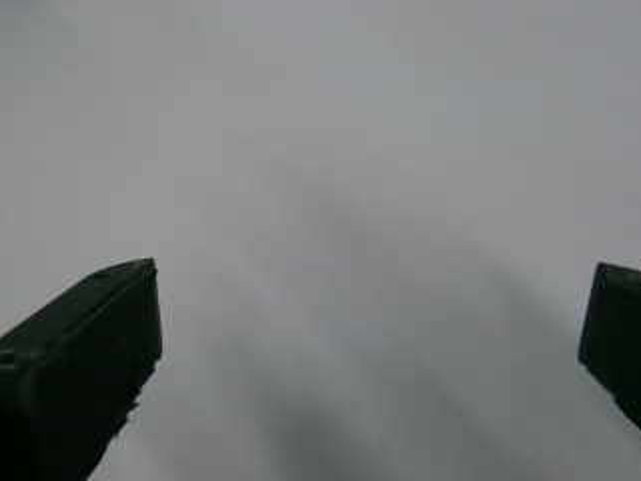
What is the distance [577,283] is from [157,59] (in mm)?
211

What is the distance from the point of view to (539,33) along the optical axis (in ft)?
0.70

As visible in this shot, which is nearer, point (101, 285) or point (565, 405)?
point (101, 285)

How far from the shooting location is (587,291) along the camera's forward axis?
14.0 cm

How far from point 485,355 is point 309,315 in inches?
2.19

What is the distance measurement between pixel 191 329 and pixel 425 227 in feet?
0.29

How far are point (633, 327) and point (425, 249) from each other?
0.257ft

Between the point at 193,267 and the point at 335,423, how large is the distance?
2.81 inches

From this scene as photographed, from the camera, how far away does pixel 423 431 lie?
121 mm

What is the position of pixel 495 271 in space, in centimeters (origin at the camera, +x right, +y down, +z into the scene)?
(5.9, 1.1, 14.6)

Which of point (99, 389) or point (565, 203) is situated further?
point (565, 203)

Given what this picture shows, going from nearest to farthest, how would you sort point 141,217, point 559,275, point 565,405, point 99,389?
point 99,389 → point 565,405 → point 559,275 → point 141,217

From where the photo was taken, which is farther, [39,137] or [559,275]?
[39,137]

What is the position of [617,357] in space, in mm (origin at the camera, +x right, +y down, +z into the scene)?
(56, 22, 81)

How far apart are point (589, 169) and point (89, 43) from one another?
0.24 metres

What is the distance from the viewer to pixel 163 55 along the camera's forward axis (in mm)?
218

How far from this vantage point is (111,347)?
7.2cm

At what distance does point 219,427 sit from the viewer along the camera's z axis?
0.408 feet

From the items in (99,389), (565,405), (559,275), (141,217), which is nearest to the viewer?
(99,389)

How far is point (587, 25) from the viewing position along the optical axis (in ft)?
0.70

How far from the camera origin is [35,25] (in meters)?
0.24

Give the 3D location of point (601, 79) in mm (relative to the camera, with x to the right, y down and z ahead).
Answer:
(127, -73, 194)

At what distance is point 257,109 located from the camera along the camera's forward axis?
7.63 inches
